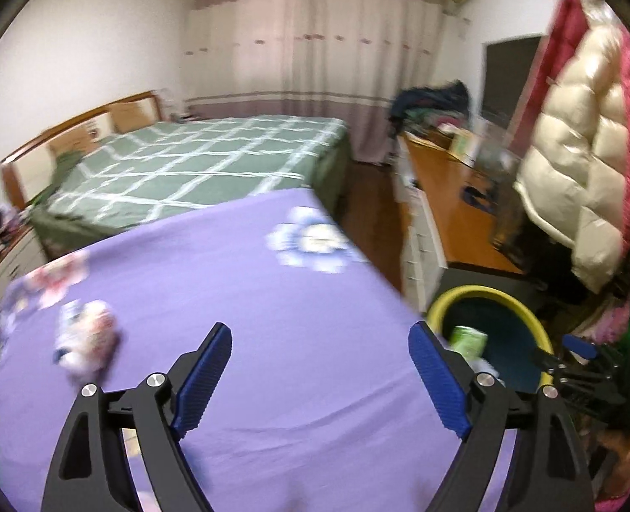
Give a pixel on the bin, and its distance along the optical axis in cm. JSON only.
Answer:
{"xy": [487, 294], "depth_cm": 35.7}

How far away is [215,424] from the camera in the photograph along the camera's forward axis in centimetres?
17.0

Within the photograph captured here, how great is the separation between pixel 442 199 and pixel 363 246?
808 mm

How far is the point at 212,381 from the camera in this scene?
0.283ft

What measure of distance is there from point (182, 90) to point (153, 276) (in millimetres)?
3348

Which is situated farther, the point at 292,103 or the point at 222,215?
the point at 292,103

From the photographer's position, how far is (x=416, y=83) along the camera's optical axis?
7.257 feet

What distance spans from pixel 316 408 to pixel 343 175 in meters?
1.742

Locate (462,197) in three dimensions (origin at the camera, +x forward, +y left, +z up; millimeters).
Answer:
(909, -595, 240)

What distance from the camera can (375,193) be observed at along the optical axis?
7.502 feet

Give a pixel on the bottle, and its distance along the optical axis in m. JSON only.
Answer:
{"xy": [468, 341], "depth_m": 0.330}

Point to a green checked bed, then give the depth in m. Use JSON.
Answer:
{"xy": [202, 164], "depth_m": 1.112}

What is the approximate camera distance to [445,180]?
1.062 m

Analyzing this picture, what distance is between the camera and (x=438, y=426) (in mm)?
169

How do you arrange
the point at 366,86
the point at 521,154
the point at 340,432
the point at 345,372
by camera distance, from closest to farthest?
the point at 340,432 → the point at 345,372 → the point at 521,154 → the point at 366,86

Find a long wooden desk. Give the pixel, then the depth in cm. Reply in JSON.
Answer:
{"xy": [454, 210], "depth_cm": 82.8}

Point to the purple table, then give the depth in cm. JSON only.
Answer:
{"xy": [277, 303], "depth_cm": 27.7}

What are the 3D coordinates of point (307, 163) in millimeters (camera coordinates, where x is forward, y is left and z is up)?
(1045, 31, 389)

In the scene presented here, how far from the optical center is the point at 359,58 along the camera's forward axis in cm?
208.9

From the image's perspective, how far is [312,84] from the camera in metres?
2.364

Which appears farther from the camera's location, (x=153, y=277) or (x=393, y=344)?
(x=153, y=277)

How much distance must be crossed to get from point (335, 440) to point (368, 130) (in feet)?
9.339
